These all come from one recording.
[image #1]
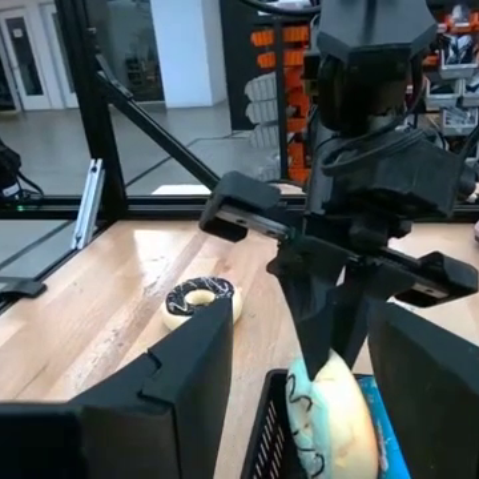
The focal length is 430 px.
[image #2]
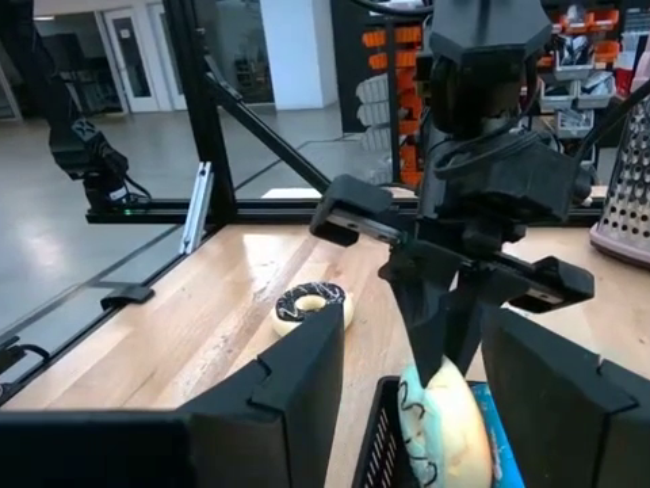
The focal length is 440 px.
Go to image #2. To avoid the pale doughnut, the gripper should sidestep left.
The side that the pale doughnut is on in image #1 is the right.
